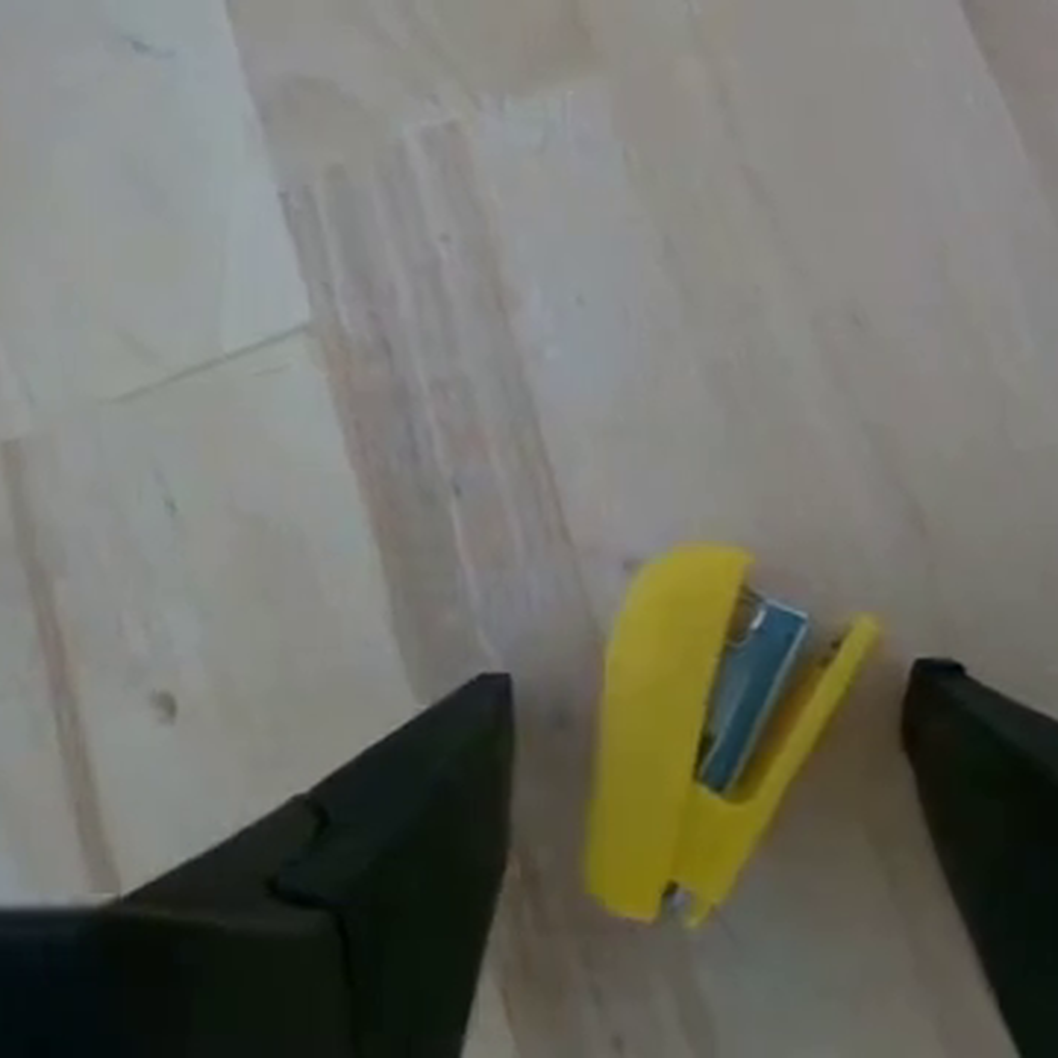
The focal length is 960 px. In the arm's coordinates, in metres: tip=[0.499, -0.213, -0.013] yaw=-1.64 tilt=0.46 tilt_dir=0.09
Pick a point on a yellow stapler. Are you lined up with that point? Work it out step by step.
Yellow stapler: pixel (700, 733)
Spot straight below the gripper: (710, 705)
Gap right in the image ≈ -0.001 m
Gap up in the image ≈ -0.001 m
Image right, in the arm's axes = (cos(yaw), sin(yaw)) = (cos(-1.64), sin(-1.64)) = (-0.069, -0.998)
Image up, in the arm's axes = (-sin(yaw), cos(yaw)) = (0.998, -0.069)
Move = gap right · image right + gap up · image up = -0.001 · (-0.069, -0.998) + (-0.001) · (0.998, -0.069) = (-0.001, 0.001) m
Goal = tip + move = (0.499, -0.213) + (-0.001, 0.001) = (0.498, -0.212) m
Length of the move = √((-0.001)² + 0.001²) = 0.001 m
Lined up (within 0.02 m)? 0.001 < 0.02, so yes
